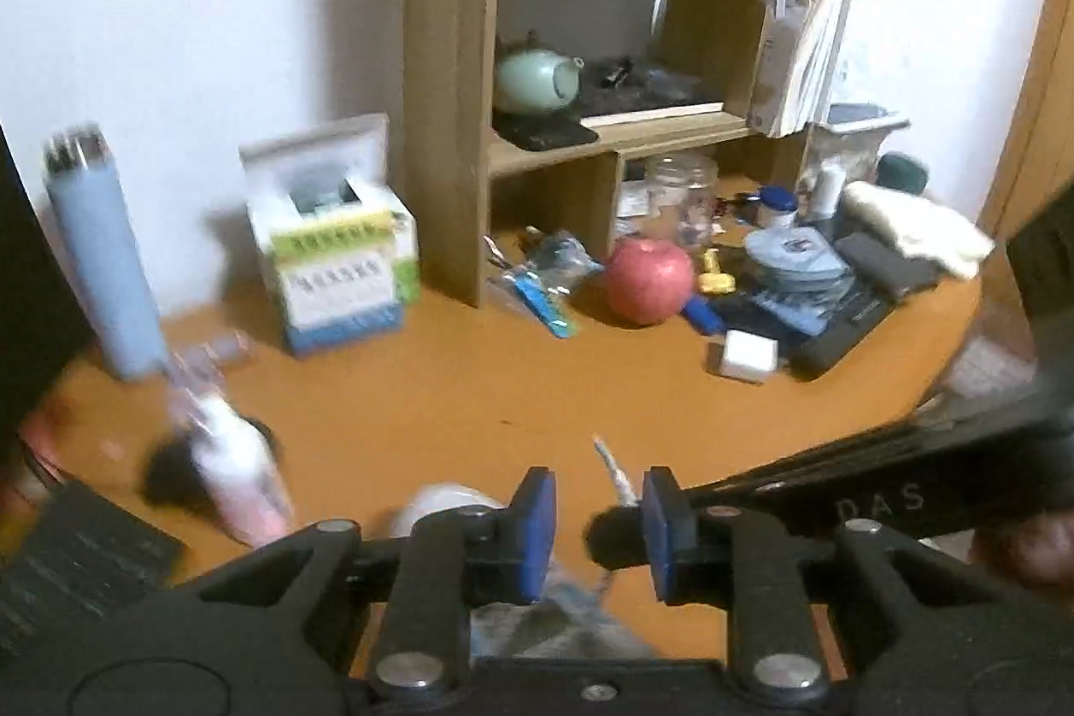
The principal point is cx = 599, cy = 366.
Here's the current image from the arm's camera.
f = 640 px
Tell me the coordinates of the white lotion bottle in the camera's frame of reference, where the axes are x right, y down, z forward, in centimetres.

(-21.1, 6.9, 31.8)

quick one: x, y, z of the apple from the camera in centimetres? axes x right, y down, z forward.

(4.4, -5.3, 55.5)

